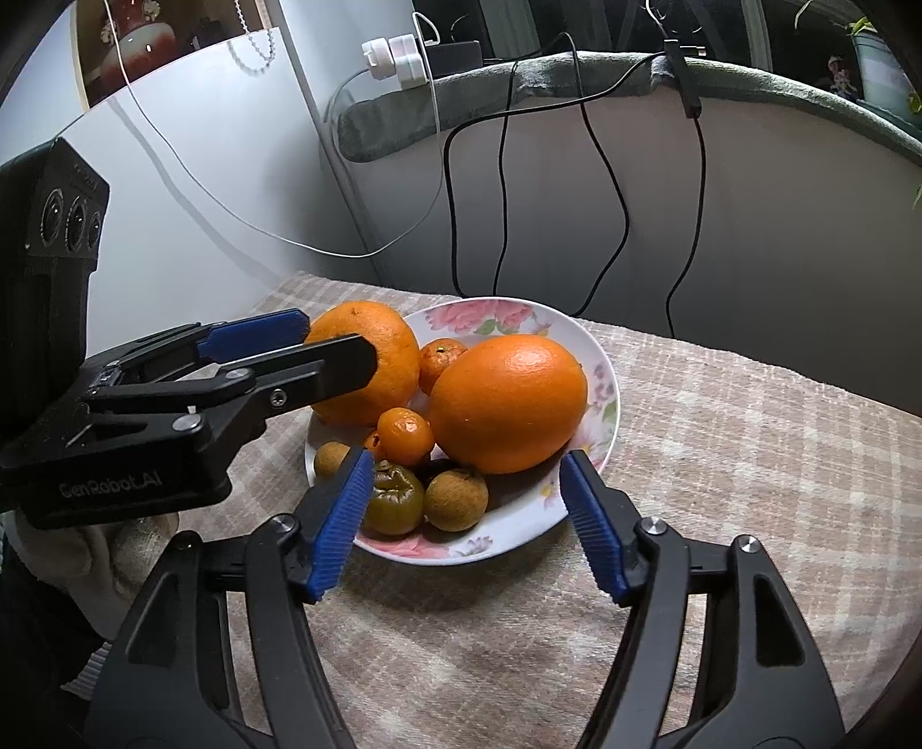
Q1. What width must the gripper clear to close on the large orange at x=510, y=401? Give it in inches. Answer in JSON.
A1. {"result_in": 2.8}

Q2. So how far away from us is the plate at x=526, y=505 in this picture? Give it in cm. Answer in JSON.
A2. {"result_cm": 14.8}

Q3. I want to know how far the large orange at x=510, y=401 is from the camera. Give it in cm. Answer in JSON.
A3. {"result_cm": 14.1}

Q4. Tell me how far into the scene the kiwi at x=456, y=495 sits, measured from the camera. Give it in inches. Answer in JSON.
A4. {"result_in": 5.5}

